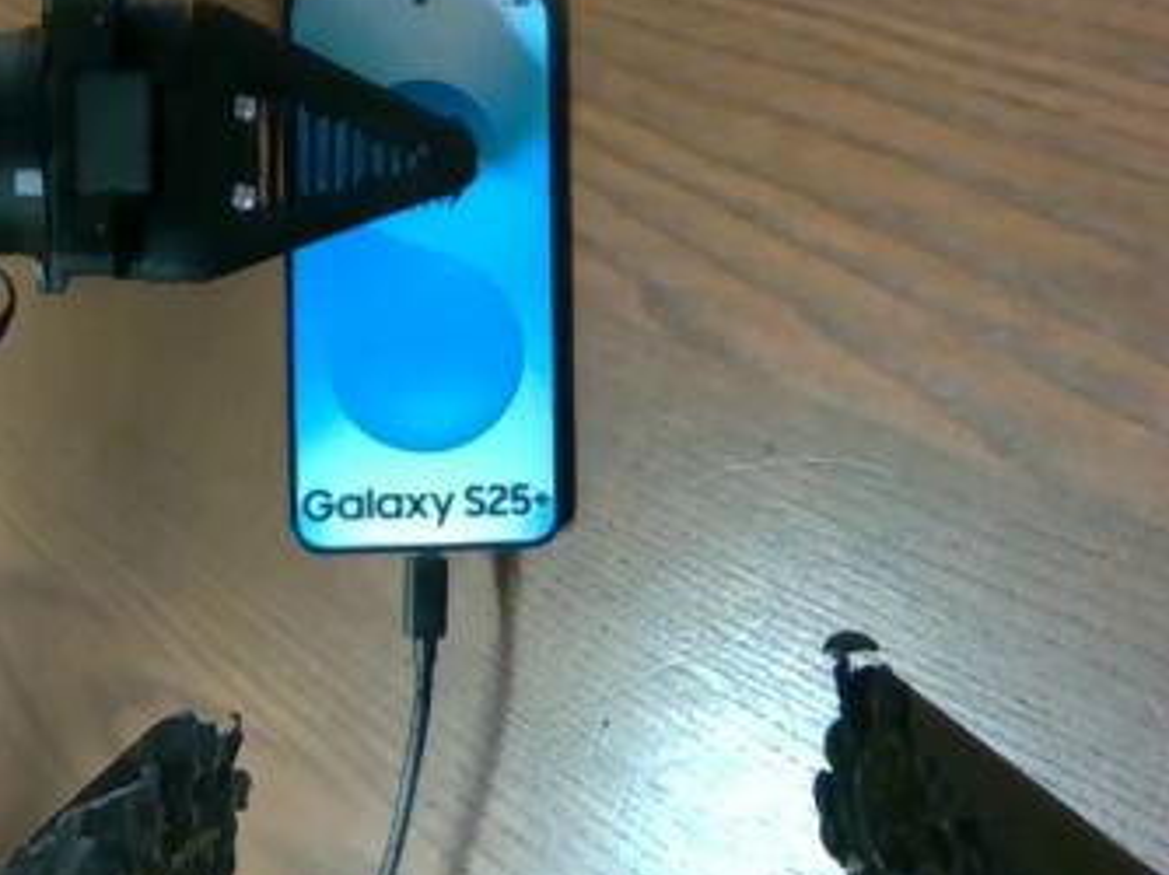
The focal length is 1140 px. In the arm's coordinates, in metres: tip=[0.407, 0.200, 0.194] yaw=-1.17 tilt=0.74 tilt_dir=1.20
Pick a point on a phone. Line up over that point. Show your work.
Phone: at (425, 292)
Spot straight below the gripper: (973, 569)
Gap right in the picture ≈ -0.137 m
Gap up in the picture ≈ 0.070 m
Picture right, in the arm's axes = (cos(yaw), sin(yaw)) = (cos(-1.17), sin(-1.17)) = (0.390, -0.921)
Picture up, in the arm's axes = (-sin(yaw), cos(yaw)) = (0.921, 0.390)
Move = gap right * picture right + gap up * picture up = -0.137 * (0.390, -0.921) + 0.070 * (0.921, 0.390) = (0.011, 0.153) m
New position = tip + move = (0.407, 0.200) + (0.011, 0.153) = (0.418, 0.353) m
Distance to move = sqrt(0.011^2 + 0.153^2) = 0.153 m
Lined up to begin with (within 0.02 m)? 0.153 >= 0.02, so no
